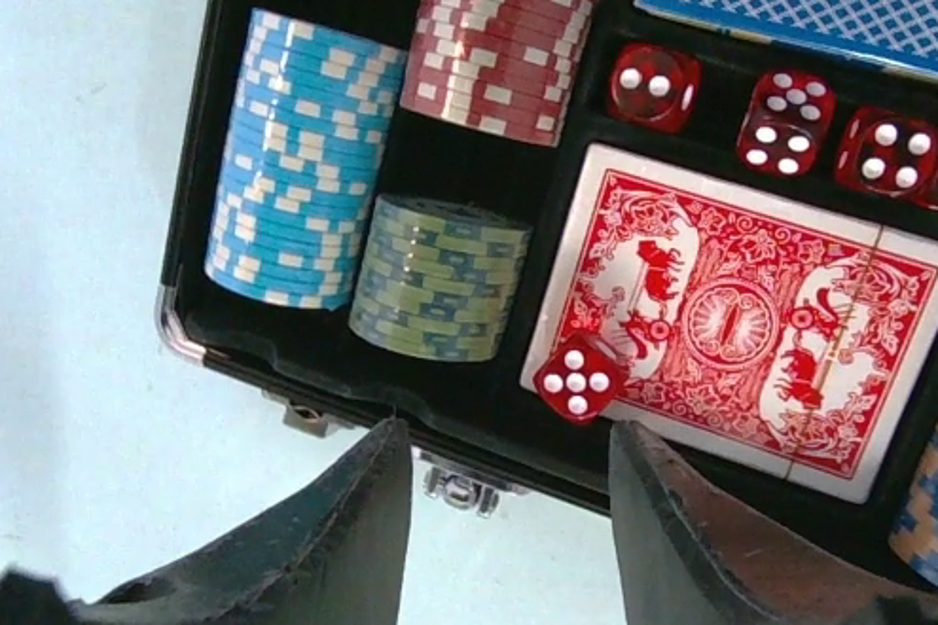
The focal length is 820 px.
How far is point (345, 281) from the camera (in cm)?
21.5
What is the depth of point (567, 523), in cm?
25.1
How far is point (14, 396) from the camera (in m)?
0.296
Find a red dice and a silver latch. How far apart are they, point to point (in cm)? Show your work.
Red dice: at (652, 93), depth ~ 19.1 cm
Silver latch: at (472, 491), depth ~ 21.3 cm
Difference in the image plane ~ 10.6 cm
Depth difference = 21.3 - 19.1 = 2.2 cm
Total distance = sqrt(difference in the image plane**2 + depth difference**2) = sqrt(10.6**2 + 2.2**2) = 10.8 cm
